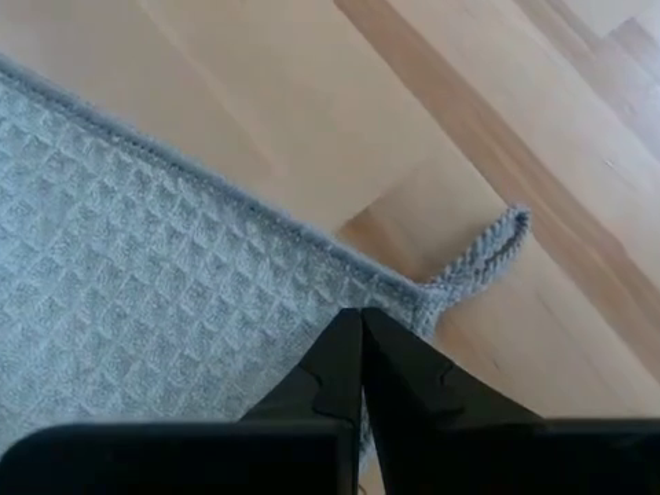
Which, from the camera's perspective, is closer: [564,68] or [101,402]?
[101,402]

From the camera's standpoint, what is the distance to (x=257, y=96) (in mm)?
112

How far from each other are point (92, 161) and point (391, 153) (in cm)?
7.4

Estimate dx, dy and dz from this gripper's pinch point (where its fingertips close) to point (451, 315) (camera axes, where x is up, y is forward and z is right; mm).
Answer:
(3, 1, 21)

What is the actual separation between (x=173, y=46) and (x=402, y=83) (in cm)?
5.8

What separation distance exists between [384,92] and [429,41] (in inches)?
0.77

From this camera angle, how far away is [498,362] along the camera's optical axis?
4.33 inches

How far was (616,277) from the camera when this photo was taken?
117 mm

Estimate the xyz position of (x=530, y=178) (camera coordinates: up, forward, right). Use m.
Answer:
(0.018, 0.118, 0.052)

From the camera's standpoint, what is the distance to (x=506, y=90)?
121 millimetres

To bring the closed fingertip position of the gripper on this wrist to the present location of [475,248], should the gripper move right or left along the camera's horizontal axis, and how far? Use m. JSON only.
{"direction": "right", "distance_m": 0.027}

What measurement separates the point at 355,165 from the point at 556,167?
2.12 inches

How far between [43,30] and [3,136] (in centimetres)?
2.8

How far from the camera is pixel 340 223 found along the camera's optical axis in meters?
0.11

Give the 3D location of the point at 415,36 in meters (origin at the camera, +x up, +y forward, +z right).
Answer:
(0.056, 0.119, 0.023)

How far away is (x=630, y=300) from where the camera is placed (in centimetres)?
11.7

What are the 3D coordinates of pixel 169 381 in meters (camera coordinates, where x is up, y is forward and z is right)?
(-0.030, 0.101, -0.036)

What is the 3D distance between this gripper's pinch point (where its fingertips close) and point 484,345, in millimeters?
30

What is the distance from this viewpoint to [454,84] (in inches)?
4.68

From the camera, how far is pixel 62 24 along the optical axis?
10.9cm

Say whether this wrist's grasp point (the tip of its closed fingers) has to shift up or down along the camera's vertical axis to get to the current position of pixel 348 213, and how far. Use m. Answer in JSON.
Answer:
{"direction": "up", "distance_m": 0.028}

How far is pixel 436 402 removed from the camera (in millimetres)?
63

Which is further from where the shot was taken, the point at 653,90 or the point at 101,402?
the point at 653,90

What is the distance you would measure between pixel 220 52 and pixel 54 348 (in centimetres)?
8.1
